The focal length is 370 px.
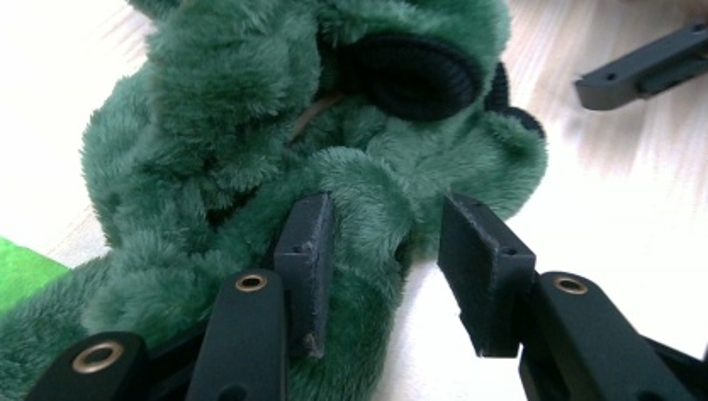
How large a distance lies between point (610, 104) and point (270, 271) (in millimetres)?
149

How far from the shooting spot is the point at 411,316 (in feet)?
0.418

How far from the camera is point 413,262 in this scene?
0.126 meters

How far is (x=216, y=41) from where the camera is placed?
0.254 ft

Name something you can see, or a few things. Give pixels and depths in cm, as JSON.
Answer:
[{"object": "green plush garment", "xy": [250, 150], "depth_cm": 8.5}]

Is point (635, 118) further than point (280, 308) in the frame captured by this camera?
Yes

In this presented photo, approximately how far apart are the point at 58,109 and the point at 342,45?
115 millimetres

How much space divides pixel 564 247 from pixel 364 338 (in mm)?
99

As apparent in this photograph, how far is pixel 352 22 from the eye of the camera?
10.2cm

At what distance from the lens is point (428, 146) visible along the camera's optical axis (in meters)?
0.120

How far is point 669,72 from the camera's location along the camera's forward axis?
0.448ft

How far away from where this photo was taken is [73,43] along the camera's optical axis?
0.499 feet

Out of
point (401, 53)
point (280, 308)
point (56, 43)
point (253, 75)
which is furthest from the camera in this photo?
point (56, 43)

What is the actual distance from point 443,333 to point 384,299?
0.152ft

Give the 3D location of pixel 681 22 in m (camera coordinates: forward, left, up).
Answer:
(0.197, -0.176, 0.096)

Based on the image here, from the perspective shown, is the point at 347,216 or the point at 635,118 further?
the point at 635,118

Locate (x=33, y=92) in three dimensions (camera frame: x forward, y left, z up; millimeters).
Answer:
(142, 125, 42)

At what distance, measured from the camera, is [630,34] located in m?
0.190
